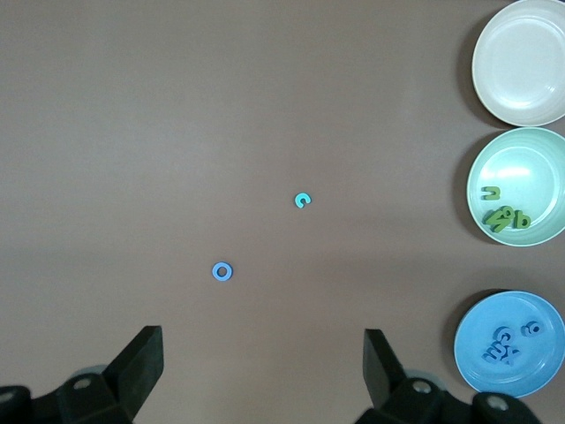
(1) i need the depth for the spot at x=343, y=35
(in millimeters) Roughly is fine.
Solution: It's roughly 555 millimetres from the lens.
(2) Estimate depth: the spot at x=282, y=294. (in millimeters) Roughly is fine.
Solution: Estimated at 599 millimetres.
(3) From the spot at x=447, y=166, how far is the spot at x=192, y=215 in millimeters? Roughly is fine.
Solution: 441 millimetres
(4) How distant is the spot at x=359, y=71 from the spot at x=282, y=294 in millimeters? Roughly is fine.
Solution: About 397 millimetres.
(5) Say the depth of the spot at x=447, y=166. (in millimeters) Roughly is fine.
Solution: About 581 millimetres.
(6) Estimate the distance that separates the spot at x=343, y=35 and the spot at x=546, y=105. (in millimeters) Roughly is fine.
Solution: Approximately 357 millimetres.
